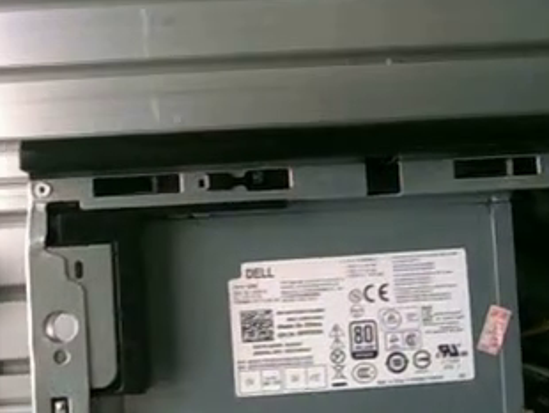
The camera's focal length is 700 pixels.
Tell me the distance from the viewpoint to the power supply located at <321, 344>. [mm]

225 mm

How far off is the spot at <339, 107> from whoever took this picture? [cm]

39.2 cm

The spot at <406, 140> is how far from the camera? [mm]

223 mm

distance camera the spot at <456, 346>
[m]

0.231 m

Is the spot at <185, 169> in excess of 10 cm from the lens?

Yes

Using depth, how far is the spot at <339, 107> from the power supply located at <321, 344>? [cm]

19.5 cm

